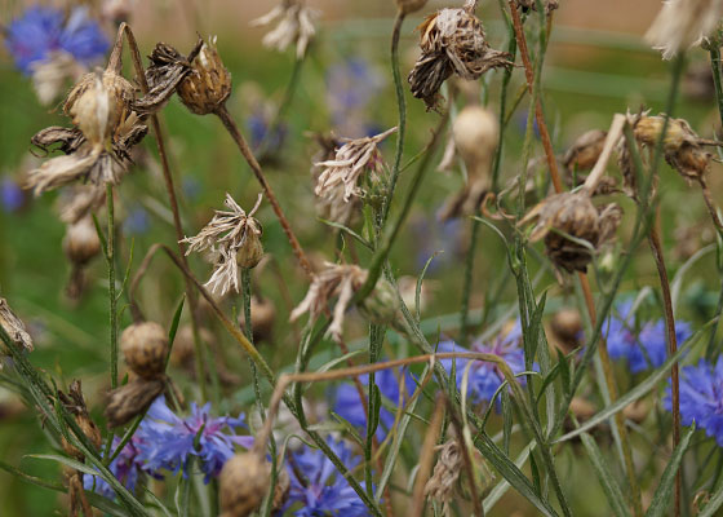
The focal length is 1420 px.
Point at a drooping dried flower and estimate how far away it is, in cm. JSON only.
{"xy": [474, 158], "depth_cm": 31.8}
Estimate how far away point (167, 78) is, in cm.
35.6
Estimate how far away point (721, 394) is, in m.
0.403
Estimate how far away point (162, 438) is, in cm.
38.5
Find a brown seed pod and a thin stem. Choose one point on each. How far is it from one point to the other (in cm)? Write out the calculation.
Brown seed pod: at (205, 82), depth: about 36.2 cm
Thin stem: at (399, 107), depth: about 32.4 cm
Offset across the image: about 4.9 cm
Depth offset = 36.2 - 32.4 = 3.8 cm
Distance = sqrt(offset across the image^2 + depth offset^2) = sqrt(4.9^2 + 3.8^2) = 6.2 cm
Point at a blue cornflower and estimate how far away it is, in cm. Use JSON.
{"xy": [189, 438], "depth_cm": 38.3}
